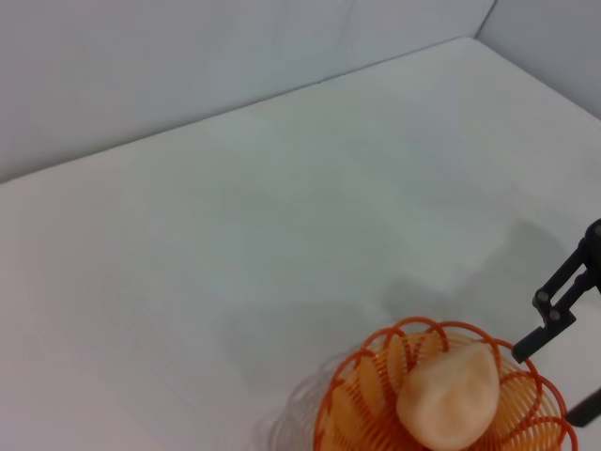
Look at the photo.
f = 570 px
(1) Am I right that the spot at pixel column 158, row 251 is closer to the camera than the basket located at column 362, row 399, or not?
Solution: No
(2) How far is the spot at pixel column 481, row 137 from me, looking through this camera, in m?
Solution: 0.652
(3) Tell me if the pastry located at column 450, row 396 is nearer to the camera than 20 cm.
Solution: No
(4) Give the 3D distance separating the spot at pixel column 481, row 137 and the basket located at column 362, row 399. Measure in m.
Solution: 0.410
